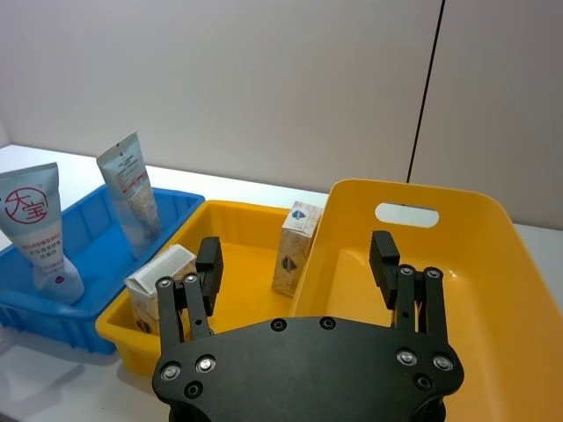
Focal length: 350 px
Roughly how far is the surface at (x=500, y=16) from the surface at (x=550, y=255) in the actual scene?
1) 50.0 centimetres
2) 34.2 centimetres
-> 2)
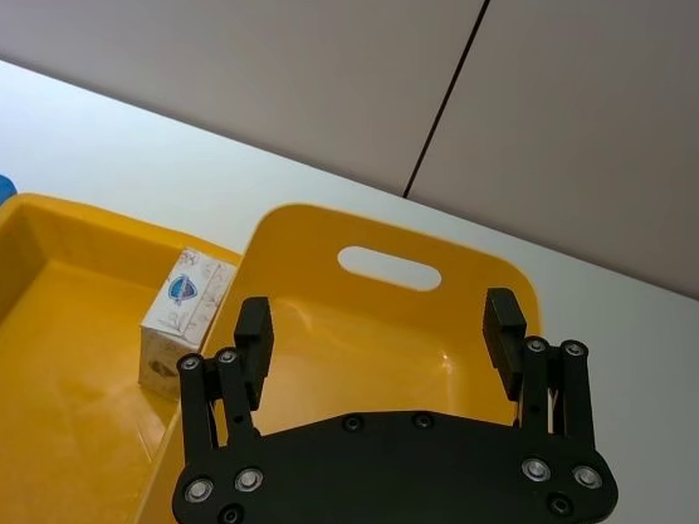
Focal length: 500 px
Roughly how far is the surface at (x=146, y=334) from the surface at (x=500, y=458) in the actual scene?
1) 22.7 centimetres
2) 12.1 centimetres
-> 1)
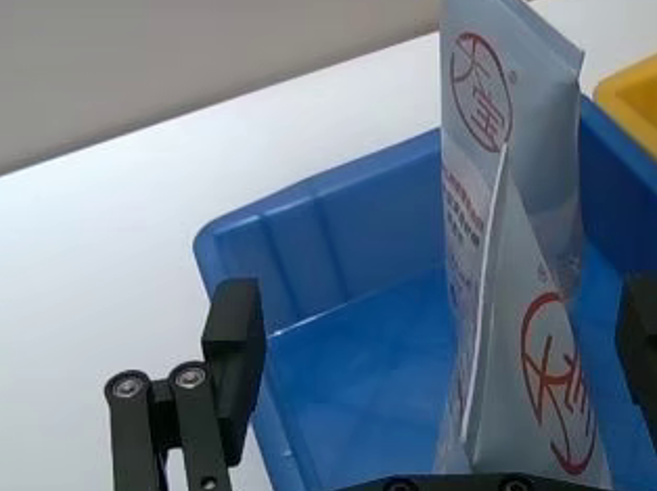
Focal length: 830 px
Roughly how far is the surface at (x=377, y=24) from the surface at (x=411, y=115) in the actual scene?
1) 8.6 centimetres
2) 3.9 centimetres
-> 1)
